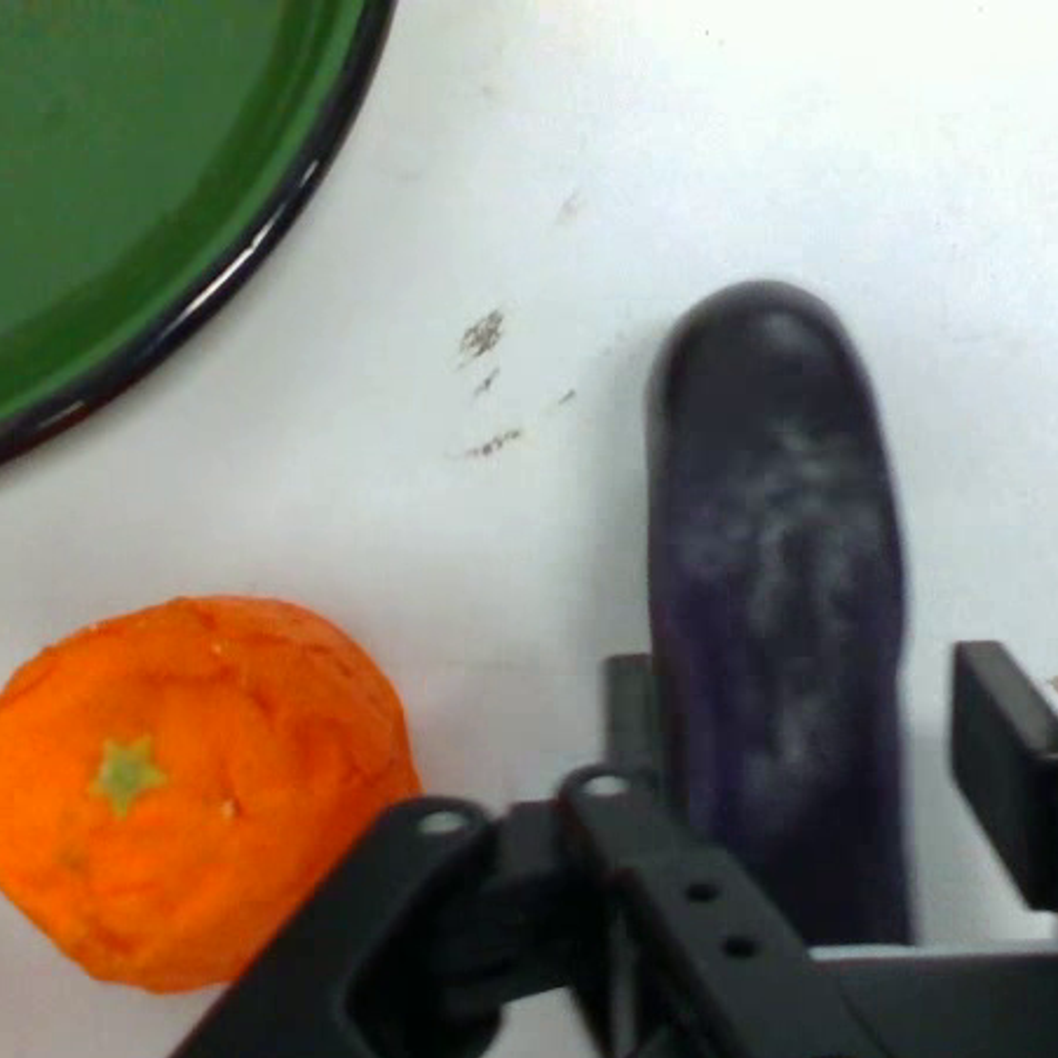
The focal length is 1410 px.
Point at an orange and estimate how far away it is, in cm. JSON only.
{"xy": [179, 787], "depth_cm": 18.8}
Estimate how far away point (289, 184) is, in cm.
23.3
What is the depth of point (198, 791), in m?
0.188
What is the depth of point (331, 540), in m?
0.244
